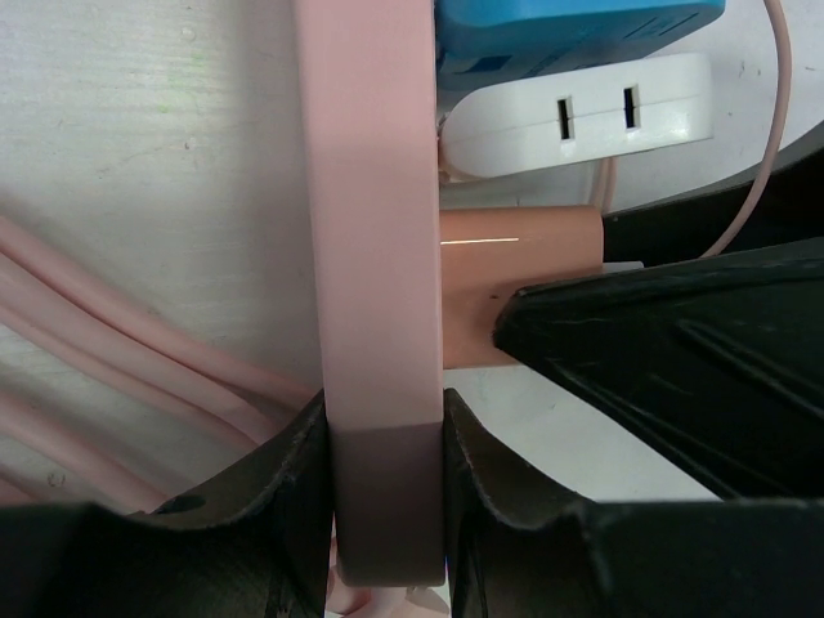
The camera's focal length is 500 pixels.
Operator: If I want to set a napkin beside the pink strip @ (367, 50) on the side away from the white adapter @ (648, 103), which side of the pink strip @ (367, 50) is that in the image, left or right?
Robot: left
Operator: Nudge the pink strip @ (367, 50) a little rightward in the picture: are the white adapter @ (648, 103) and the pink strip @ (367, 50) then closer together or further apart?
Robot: closer together
